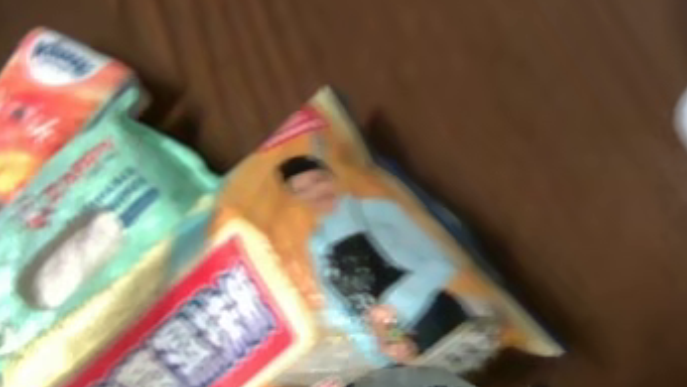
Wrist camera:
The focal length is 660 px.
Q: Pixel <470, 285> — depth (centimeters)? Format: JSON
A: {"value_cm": 20.1}
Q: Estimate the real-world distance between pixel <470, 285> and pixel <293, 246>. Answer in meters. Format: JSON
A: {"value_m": 0.057}
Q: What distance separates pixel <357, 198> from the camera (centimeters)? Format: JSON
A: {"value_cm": 21.6}
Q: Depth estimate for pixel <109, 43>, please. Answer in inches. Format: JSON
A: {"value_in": 12.7}
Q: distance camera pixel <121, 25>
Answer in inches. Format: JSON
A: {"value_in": 12.9}
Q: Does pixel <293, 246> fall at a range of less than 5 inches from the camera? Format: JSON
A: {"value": false}
